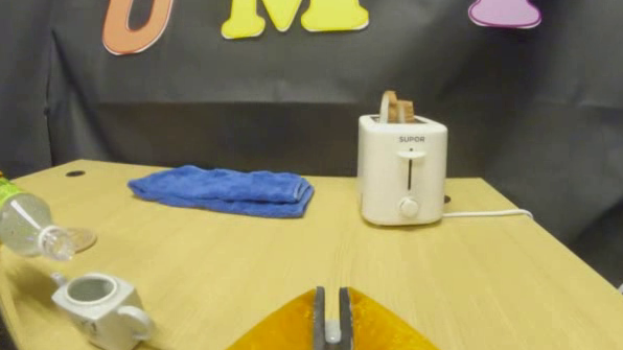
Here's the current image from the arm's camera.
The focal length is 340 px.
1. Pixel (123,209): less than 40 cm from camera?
no
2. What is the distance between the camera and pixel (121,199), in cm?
Around 60 cm.
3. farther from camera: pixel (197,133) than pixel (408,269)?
yes
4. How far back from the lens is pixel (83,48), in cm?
Maybe 84 cm.
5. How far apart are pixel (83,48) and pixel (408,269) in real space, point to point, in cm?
About 115 cm.
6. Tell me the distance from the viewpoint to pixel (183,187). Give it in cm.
The depth is 64 cm.
